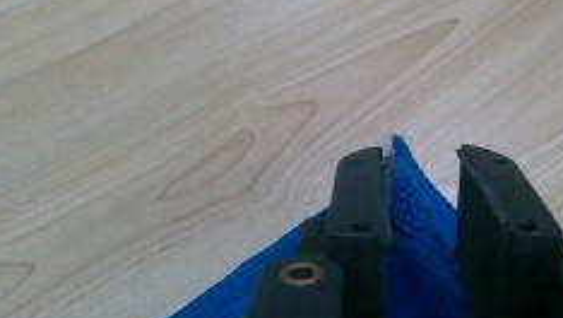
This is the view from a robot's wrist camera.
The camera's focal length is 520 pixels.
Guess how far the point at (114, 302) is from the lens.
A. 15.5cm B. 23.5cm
A
